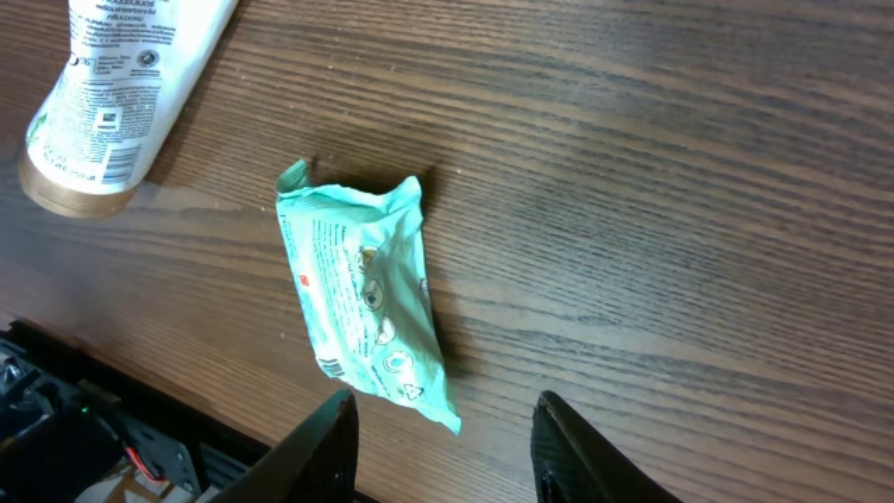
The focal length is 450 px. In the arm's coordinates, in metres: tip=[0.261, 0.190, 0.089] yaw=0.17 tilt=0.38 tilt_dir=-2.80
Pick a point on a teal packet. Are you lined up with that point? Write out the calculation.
Teal packet: pixel (352, 229)
Spot straight below the gripper: (538, 228)
Gap right in the image ≈ -0.060 m
Gap up in the image ≈ 0.004 m
Image right, in the arm's axes = (cos(yaw), sin(yaw)) = (cos(0.17), sin(0.17)) = (0.986, 0.169)
Image up, in the arm's axes = (-sin(yaw), cos(yaw)) = (-0.169, 0.986)
Move = gap right × image right + gap up × image up = -0.060 × (0.986, 0.169) + 0.004 × (-0.169, 0.986) = (-0.060, -0.006) m
Goal = tip + move = (0.261, 0.190) + (-0.060, -0.006) = (0.201, 0.184) m
Distance to move = √((-0.060)² + (-0.006)²) = 0.060 m
Lined up (within 0.02 m)? 0.060 ≥ 0.02, so no
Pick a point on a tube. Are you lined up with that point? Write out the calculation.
Tube: pixel (144, 41)
Spot straight below the gripper: (538, 228)
Gap right in the image ≈ -0.141 m
Gap up in the image ≈ 0.066 m
Image right, in the arm's axes = (cos(yaw), sin(yaw)) = (cos(0.17), sin(0.17)) = (0.986, 0.169)
Image up, in the arm's axes = (-sin(yaw), cos(yaw)) = (-0.169, 0.986)
Move = gap right × image right + gap up × image up = -0.141 × (0.986, 0.169) + 0.066 × (-0.169, 0.986) = (-0.150, 0.041) m
Goal = tip + move = (0.261, 0.190) + (-0.150, 0.041) = (0.111, 0.231) m
Distance to move = √((-0.150)² + 0.041²) = 0.156 m
Lined up (within 0.02 m)? 0.156 ≥ 0.02, so no
